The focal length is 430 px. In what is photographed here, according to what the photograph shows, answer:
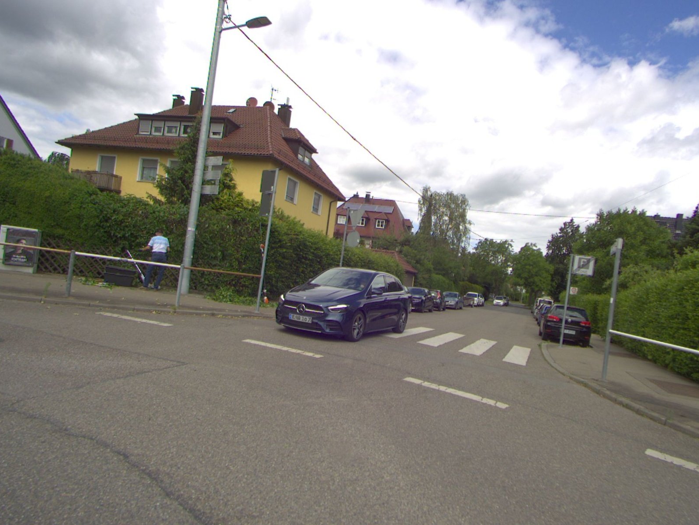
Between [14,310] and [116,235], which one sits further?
[116,235]

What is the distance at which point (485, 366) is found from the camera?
8.16 meters

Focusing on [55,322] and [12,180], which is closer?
[55,322]

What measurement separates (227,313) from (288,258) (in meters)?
6.01

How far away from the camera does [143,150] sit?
1091 inches

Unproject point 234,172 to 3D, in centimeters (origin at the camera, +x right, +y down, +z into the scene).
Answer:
(-533, -402, 2061)

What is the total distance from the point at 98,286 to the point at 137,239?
3.53 m

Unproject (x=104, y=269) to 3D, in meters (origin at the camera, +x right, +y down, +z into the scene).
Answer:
(-6.94, 0.21, 12.74)

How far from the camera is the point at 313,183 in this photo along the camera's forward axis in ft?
98.8

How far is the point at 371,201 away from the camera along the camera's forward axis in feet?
190

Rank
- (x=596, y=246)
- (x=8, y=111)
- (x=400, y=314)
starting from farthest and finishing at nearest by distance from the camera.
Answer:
(x=8, y=111)
(x=596, y=246)
(x=400, y=314)

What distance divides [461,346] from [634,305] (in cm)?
771

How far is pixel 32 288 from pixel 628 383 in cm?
1232

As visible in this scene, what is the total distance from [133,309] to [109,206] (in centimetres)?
480

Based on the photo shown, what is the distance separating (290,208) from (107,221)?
15.2 metres

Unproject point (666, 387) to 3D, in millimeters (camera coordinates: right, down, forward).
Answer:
(6208, 2356, 8017)

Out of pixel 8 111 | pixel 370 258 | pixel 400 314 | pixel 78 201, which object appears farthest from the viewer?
pixel 8 111

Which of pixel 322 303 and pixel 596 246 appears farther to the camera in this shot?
pixel 596 246

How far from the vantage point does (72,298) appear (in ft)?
30.0

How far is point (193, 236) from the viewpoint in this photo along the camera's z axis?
42.8 feet

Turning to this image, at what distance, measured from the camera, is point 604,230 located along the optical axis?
124 feet

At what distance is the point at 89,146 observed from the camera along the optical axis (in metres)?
28.7

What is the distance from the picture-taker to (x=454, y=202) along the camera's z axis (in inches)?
2358
